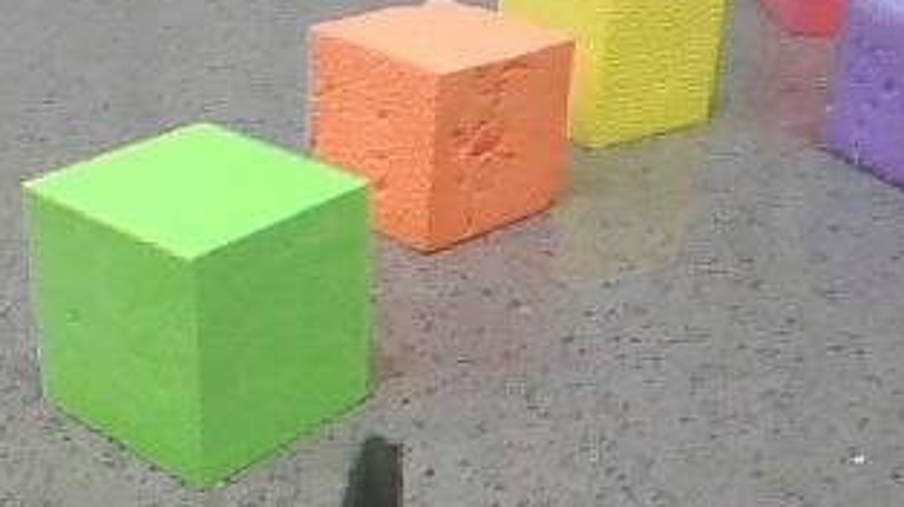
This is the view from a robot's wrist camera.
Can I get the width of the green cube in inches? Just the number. 3.2
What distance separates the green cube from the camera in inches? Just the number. 12.0
